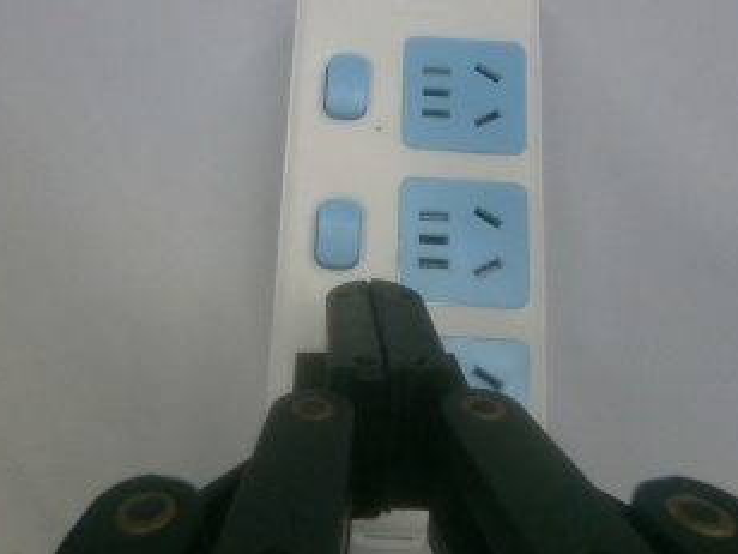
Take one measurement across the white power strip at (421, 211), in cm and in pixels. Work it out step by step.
Real span ≈ 7.0 cm
Endpoints: (283, 211), (542, 211)
Span in the image = 542 - 283 = 259 px
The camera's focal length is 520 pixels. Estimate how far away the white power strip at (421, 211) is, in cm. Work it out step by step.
Distance from the camera = focal length × real span / span in the image = 520 × 7.0 / 259 = 14.1 cm
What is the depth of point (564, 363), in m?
0.16
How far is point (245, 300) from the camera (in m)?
0.16
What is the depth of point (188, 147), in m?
0.17
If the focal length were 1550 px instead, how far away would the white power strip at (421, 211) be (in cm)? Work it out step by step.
Distance from the camera = focal length × real span / span in the image = 1550 × 7.0 / 259 = 41.9 cm
